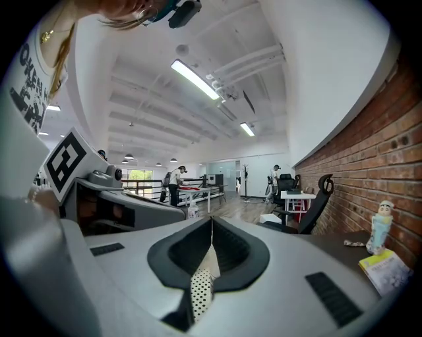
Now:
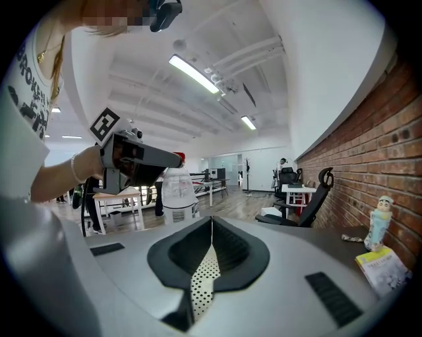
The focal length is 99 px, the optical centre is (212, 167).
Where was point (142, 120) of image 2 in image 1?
[141, 123]
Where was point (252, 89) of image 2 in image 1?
[251, 96]
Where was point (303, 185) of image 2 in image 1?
[302, 192]
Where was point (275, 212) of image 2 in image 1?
[274, 219]
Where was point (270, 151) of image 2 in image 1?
[268, 158]
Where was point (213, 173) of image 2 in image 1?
[211, 179]
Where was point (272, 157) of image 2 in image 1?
[270, 164]
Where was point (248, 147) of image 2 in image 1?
[246, 154]
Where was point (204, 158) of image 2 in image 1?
[202, 163]
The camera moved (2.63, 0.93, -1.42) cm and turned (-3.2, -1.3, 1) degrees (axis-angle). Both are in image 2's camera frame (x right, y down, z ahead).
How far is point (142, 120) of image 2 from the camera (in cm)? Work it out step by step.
Same point in image 1: (141, 123)
Lens distortion: too large to triangulate
Depth by eye ~ 351.7 cm
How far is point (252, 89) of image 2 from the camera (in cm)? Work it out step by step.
Same point in image 1: (251, 96)
Lens distortion: too large to triangulate
Depth by eye ~ 215.5 cm
